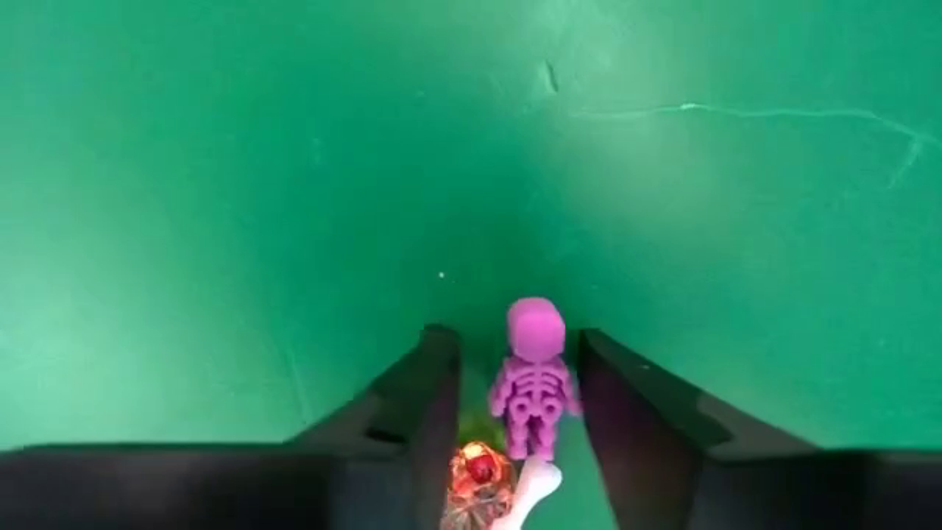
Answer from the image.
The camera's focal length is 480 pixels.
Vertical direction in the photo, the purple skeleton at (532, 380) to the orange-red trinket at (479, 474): down.
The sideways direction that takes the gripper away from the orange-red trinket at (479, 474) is right.
